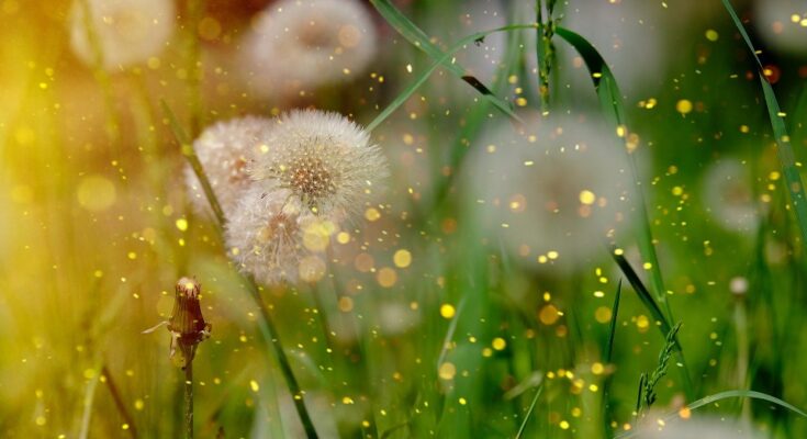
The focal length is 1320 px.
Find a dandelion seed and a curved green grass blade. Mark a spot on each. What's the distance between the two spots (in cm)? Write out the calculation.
Dandelion seed: pixel (321, 162), depth: about 41.2 cm
Curved green grass blade: pixel (618, 119), depth: about 38.9 cm
Difference across the image: about 9.0 cm
Depth difference = 41.2 - 38.9 = 2.3 cm
Distance = sqrt(difference across the image^2 + depth difference^2) = sqrt(9.0^2 + 2.3^2) = 9.3 cm
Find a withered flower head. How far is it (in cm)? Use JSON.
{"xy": [186, 321], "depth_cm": 35.0}
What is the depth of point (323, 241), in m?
0.416
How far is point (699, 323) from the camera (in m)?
0.450
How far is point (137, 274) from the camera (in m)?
0.452
